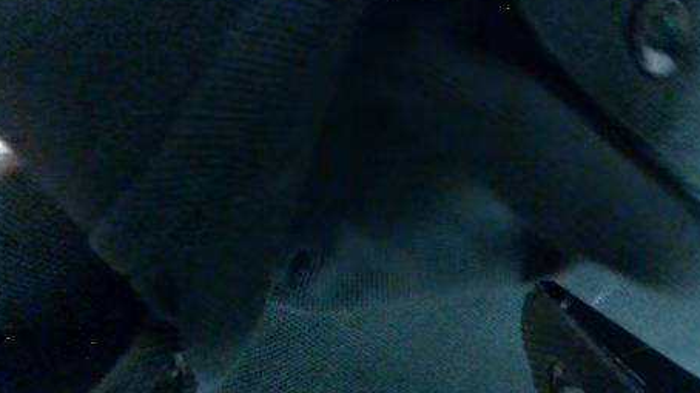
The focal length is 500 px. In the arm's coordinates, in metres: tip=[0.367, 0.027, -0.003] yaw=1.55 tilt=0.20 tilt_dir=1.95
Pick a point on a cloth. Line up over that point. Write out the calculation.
Cloth: at (286, 51)
Where the gripper would land: (353, 281)
Error right in the image ≈ -0.011 m
Error up in the image ≈ 0.048 m
Image right, in the arm's axes = (cos(yaw), sin(yaw)) = (cos(1.55), sin(1.55)) = (0.021, 1.000)
Image up, in the arm's axes = (-sin(yaw), cos(yaw)) = (-1.000, 0.021)
Move = error right × image right + error up × image up = -0.011 × (0.021, 1.000) + 0.048 × (-1.000, 0.021) = (-0.048, -0.010) m
Goal = tip + move = (0.367, 0.027) + (-0.048, -0.010) = (0.319, 0.017) m
Distance to move = √((-0.048)² + (-0.010)²) = 0.049 m
Lined up before moving (within 0.02 m)? 0.049 ≥ 0.02, so no
